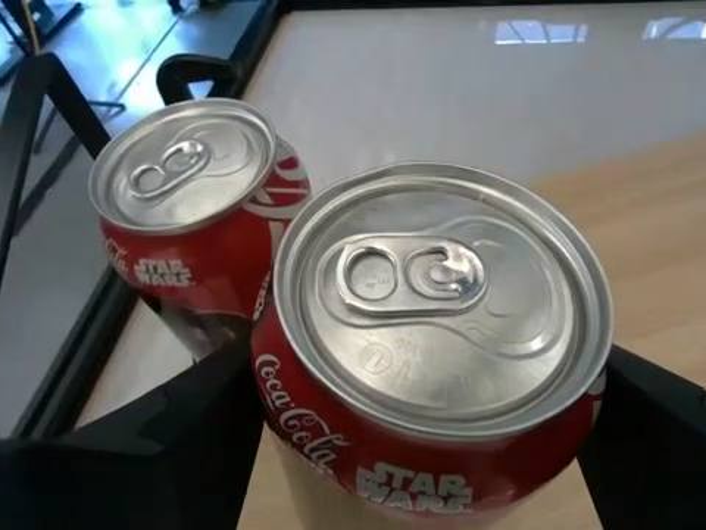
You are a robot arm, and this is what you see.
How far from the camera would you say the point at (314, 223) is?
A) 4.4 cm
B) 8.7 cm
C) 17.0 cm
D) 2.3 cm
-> B
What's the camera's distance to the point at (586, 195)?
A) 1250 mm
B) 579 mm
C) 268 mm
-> C
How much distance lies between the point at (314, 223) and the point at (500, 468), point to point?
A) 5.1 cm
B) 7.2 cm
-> A
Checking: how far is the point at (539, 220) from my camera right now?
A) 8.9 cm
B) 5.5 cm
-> A
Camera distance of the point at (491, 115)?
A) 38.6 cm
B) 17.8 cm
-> A
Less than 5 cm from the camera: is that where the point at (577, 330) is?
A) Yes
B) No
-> B
